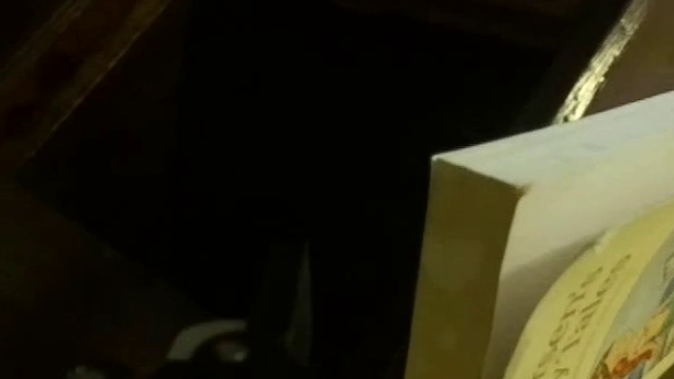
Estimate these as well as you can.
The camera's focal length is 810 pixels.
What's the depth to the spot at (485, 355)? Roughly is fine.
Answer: 20cm.
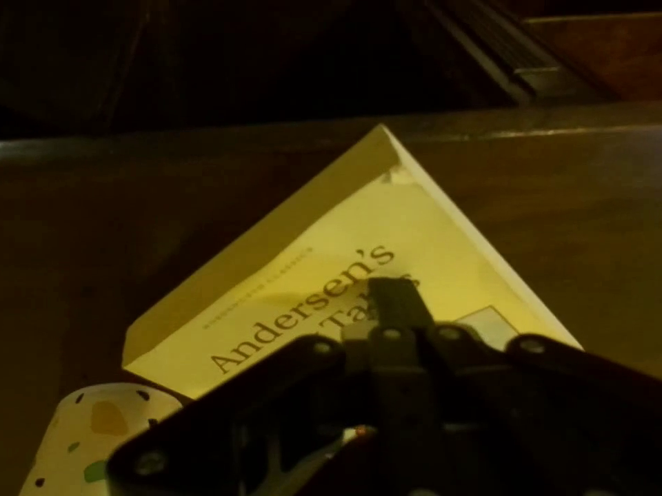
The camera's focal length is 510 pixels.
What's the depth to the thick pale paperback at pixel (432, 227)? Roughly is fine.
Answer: 16cm.
